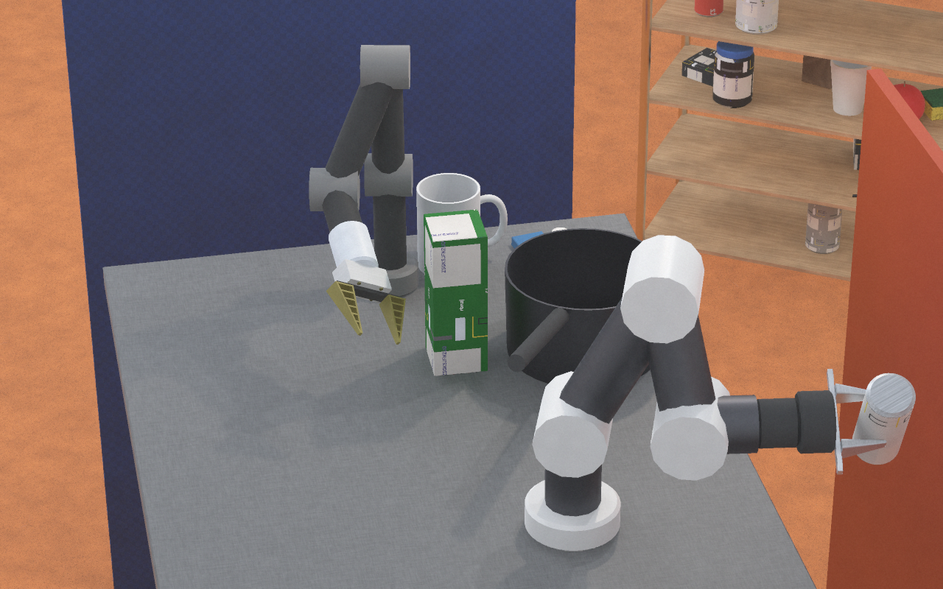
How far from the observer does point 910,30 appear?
5.014 metres

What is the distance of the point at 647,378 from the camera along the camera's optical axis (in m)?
3.378

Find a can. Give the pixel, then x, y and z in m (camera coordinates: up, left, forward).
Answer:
(885, 416), at (-0.130, -0.441, 2.916)

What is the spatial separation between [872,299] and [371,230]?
2.512ft

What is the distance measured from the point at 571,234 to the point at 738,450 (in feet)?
1.910

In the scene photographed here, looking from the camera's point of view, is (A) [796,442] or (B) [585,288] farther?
(B) [585,288]

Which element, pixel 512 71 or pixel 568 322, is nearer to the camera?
pixel 568 322

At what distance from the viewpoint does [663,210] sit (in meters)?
5.359

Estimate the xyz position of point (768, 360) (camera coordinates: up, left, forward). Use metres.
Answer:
(-0.118, -0.532, 4.903)

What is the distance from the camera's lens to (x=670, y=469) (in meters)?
2.960

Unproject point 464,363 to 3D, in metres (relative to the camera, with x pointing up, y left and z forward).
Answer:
(-0.085, 0.009, 3.382)

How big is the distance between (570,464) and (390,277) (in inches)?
23.27

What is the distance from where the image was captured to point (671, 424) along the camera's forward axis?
9.614 ft

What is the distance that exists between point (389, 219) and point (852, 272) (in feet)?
2.444

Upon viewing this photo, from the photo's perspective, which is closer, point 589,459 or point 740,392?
point 589,459

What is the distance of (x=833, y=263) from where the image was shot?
518.3cm

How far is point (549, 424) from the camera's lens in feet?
9.825

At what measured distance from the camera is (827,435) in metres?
2.951
